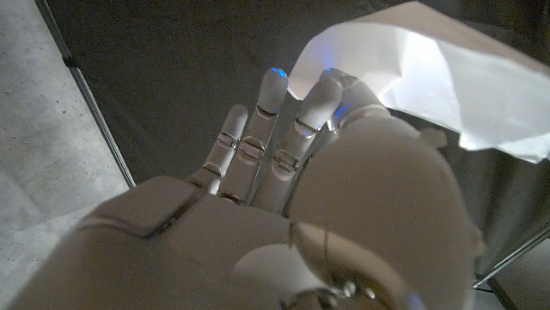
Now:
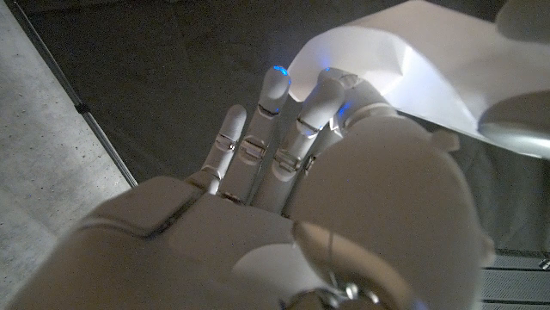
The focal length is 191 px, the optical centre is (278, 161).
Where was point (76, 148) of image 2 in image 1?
[56, 102]
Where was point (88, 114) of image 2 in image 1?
[77, 69]
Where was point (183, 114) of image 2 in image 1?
[180, 91]
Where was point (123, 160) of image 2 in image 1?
[107, 124]
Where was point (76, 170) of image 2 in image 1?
[53, 125]
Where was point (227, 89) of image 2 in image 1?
[229, 77]
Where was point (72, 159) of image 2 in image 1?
[51, 113]
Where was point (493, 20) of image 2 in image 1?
hidden
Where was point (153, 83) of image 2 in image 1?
[153, 54]
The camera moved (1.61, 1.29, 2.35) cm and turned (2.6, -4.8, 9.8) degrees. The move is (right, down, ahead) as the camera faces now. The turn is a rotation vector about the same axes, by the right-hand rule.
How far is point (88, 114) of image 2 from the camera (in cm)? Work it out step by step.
Match in image 1: (77, 69)
Lens distortion: small, but non-square pixels can throw off triangulation
Estimated depth ≈ 58.1 cm
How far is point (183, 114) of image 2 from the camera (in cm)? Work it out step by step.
Match in image 1: (180, 91)
Lens distortion: small
Corrected for the turn = (180, 91) rotated by (-2.6, 4.8, -9.8) degrees = (191, 119)
Shift in x = 191 - 183 = 8 px, too small to triangulate
Estimated depth ≈ 54.8 cm
